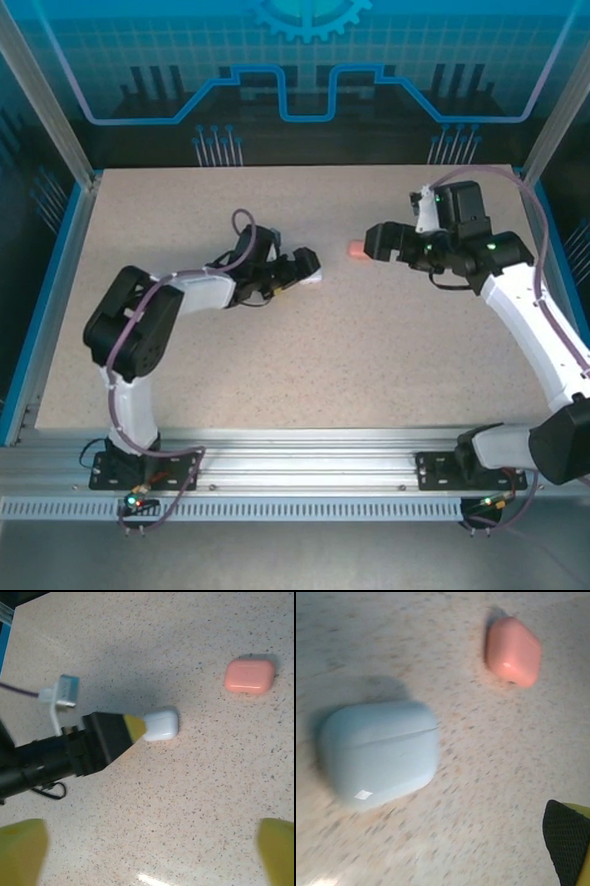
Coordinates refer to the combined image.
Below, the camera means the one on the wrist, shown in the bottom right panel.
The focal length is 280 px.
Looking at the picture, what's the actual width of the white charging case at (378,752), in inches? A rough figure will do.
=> Approximately 2 inches
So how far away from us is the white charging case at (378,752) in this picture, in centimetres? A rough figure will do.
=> Approximately 11 centimetres
